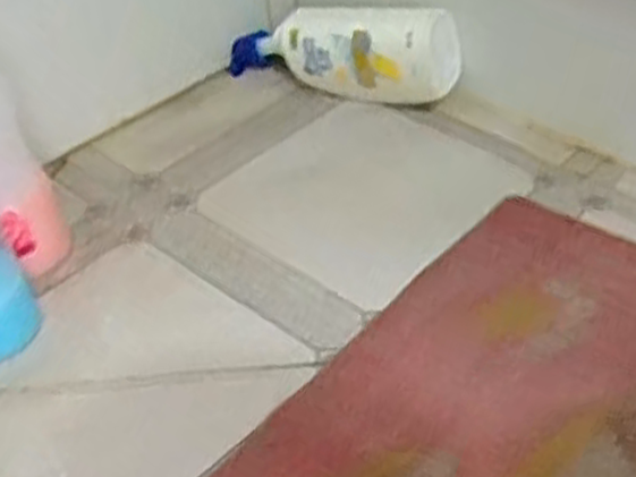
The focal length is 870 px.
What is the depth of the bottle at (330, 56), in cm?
92.6
